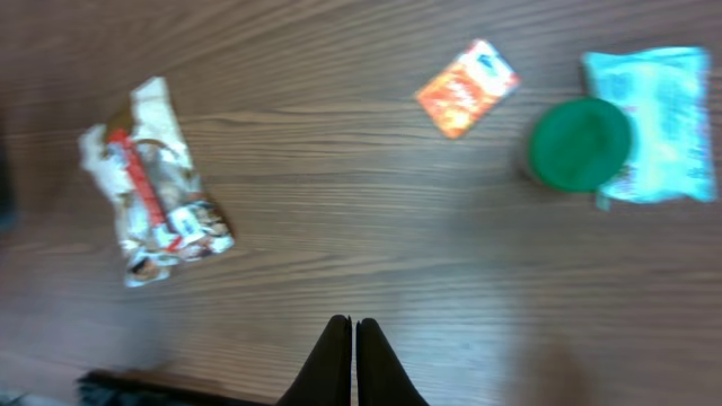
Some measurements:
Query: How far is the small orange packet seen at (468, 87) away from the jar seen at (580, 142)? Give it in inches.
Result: About 4.2 inches
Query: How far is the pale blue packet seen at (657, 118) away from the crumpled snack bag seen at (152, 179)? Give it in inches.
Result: About 19.6 inches
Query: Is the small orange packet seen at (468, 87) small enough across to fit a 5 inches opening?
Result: Yes
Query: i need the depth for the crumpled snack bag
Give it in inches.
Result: About 16.9 inches
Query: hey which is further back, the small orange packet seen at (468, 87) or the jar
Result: The small orange packet
